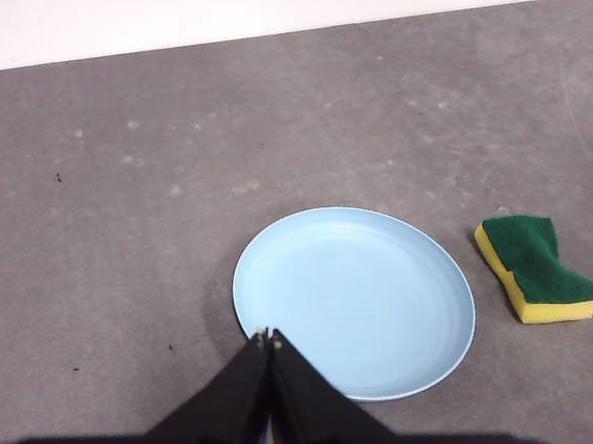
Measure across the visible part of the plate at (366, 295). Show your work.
True span ≈ 20.1 cm
Edge pixels: (255, 237), (460, 359)
Span in the image = √((460 - 255)² + (359 - 237)²) = 239 px
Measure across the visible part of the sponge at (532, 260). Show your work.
True span ≈ 10.8 cm
Edge pixels: (506, 215), (568, 320)
Span in the image = √((568 - 506)² + (320 - 215)²) = 122 px
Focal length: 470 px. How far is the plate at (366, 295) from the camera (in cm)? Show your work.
Depth = focal length × true span / span in the image = 470 × 20.1 / 239 = 39.5 cm
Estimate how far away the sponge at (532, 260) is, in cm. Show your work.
Depth = focal length × true span / span in the image = 470 × 10.8 / 122 = 41.6 cm
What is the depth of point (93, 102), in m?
0.64
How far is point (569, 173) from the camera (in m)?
0.56
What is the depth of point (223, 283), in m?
0.43
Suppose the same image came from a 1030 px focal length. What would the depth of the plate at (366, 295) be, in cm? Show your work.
Depth = focal length × true span / span in the image = 1030 × 20.1 / 239 = 86.6 cm
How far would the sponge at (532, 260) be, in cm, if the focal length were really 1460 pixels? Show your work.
Depth = focal length × true span / span in the image = 1460 × 10.8 / 122 = 129.2 cm
